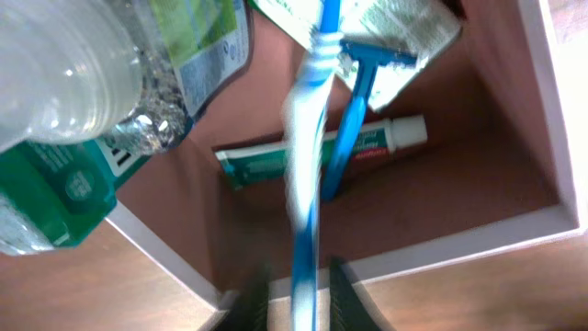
Q: Could you figure out which of the spot at (71, 119) and the spot at (401, 94) is farther away?
A: The spot at (401, 94).
Q: If you measured straight from the spot at (71, 119) to the spot at (407, 268) with a ruler, what would you get? [inches]
A: Approx. 5.4in.
Q: Estimate the camera's range to the spot at (215, 162). [inches]
A: Approx. 9.3in.
Q: What's nearer the camera in this picture, the spot at (246, 221) or the spot at (407, 268)?
A: The spot at (407, 268).
